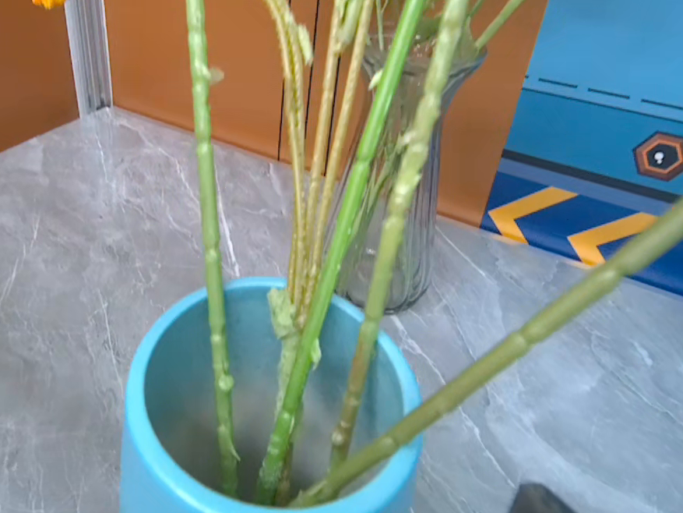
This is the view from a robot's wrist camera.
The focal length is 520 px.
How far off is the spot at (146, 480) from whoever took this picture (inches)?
4.3
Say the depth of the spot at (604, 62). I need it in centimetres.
53.5
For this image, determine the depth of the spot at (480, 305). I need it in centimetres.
51.8
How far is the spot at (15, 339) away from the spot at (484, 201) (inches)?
20.1
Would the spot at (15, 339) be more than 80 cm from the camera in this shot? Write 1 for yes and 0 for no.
0
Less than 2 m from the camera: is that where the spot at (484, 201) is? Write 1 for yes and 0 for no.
1
